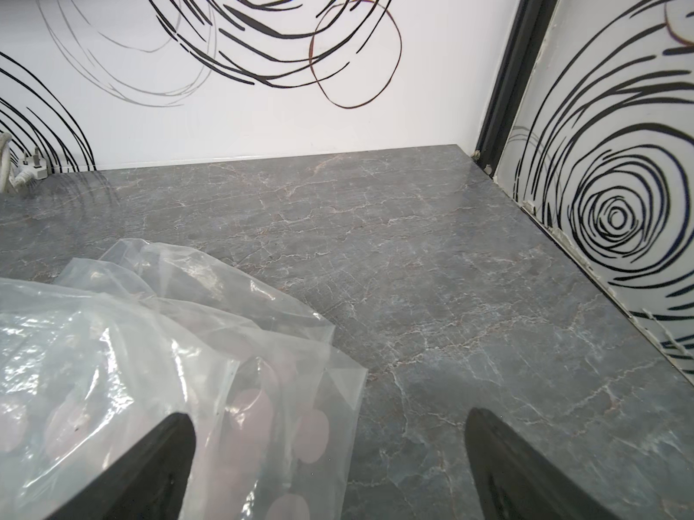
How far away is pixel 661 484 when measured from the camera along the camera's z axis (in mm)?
167

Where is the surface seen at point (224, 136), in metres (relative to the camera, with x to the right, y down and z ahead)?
(-0.186, -0.174, 0.428)

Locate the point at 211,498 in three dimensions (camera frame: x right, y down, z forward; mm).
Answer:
(-68, 111, 141)

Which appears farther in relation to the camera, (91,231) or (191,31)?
(191,31)

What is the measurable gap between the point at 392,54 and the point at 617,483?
44.7 centimetres

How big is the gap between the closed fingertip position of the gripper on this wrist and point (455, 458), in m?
0.117

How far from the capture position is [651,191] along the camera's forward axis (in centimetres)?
28.0

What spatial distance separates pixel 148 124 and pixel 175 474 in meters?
0.470

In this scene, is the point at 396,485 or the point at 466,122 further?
the point at 466,122

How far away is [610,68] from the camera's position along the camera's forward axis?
30.9cm

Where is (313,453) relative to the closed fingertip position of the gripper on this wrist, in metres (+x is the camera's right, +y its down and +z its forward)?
(-0.015, 0.056, 0.076)

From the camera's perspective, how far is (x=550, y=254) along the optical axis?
0.979ft

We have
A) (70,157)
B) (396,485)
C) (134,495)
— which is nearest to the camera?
(134,495)

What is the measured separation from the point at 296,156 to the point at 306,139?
28 mm

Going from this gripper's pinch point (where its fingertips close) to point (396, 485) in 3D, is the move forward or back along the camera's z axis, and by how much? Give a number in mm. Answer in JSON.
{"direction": "forward", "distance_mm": 66}

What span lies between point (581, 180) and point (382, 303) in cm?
28.1

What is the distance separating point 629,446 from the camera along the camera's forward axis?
18.0cm

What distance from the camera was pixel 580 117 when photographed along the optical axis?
1.133ft

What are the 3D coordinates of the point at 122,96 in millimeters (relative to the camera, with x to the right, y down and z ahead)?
(-312, -211, 383)

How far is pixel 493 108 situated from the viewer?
445 mm

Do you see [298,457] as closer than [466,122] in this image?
Yes

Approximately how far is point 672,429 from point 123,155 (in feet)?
2.100

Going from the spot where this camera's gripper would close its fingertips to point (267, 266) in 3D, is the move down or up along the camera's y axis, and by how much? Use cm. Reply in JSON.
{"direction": "up", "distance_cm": 4.4}

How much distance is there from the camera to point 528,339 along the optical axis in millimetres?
230

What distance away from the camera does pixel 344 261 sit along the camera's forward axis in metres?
0.290

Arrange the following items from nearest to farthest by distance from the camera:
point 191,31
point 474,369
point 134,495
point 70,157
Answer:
point 134,495 → point 474,369 → point 191,31 → point 70,157

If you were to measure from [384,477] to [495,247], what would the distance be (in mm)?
229
